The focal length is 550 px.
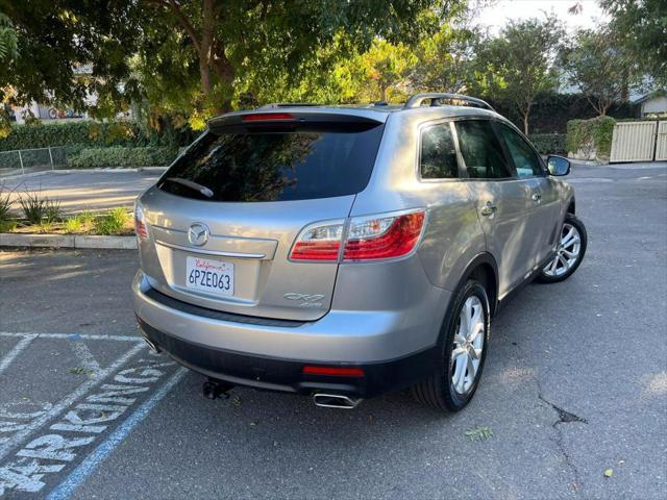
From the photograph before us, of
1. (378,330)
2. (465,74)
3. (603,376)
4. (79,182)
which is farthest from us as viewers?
(465,74)

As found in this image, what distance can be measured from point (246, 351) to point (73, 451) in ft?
4.02

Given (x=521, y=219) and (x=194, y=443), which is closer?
(x=194, y=443)

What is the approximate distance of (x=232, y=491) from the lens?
2664 millimetres

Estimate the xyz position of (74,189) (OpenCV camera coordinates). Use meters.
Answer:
(-8.32, -1.96, 17.73)

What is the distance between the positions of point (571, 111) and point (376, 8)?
23.2m

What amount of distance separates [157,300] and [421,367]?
1.49 metres

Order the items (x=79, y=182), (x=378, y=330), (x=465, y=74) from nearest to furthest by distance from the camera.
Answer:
1. (x=378, y=330)
2. (x=79, y=182)
3. (x=465, y=74)

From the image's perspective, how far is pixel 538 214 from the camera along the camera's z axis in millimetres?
4387

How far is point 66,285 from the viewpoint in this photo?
240 inches

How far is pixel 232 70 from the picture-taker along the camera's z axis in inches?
338

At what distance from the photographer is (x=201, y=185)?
119 inches

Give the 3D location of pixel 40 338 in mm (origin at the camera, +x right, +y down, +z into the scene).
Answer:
(-2448, 735, 4609)

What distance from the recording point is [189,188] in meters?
3.07

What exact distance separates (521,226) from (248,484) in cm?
260

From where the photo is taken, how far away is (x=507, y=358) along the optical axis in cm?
402

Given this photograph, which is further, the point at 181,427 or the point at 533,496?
the point at 181,427

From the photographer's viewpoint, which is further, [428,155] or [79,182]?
[79,182]

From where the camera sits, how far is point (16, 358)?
420 centimetres

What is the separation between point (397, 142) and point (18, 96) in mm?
8297

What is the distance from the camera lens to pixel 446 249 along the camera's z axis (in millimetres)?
2865

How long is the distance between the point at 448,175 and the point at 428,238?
612 millimetres

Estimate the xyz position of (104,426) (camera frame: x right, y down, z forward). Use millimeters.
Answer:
(-1337, 1033, 3229)
